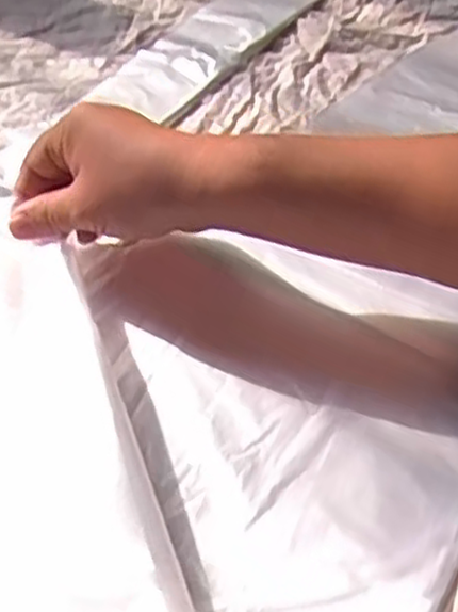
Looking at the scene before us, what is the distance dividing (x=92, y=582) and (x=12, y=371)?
0.113 m

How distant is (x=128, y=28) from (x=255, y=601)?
0.426 m

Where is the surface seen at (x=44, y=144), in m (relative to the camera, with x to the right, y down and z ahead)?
(-0.089, -0.078, 0.401)

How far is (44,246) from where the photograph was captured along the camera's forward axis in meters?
0.415

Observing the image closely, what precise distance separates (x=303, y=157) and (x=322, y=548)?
0.165 m

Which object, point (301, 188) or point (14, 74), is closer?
point (301, 188)

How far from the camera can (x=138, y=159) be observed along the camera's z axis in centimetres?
37.0

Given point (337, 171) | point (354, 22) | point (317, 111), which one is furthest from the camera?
point (354, 22)

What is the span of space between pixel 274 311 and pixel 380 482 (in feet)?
0.356

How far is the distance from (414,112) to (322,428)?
0.254 metres

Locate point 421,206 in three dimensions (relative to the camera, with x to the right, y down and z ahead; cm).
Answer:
(8.1, -4.2, 33.6)

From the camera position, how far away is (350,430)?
0.370m

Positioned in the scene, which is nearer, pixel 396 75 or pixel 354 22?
pixel 396 75

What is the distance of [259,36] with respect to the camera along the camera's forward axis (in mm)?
580

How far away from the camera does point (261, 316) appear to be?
418 millimetres

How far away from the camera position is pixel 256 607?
313 millimetres

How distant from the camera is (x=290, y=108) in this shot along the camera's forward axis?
534mm

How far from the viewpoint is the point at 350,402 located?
0.381 metres

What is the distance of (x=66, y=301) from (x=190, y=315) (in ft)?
0.218

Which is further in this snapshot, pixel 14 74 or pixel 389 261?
pixel 14 74

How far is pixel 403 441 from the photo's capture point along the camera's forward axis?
366 mm

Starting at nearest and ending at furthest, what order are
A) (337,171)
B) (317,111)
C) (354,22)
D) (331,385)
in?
(337,171)
(331,385)
(317,111)
(354,22)

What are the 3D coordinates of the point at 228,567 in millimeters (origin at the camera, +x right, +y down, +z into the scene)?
(0, 105, 327)
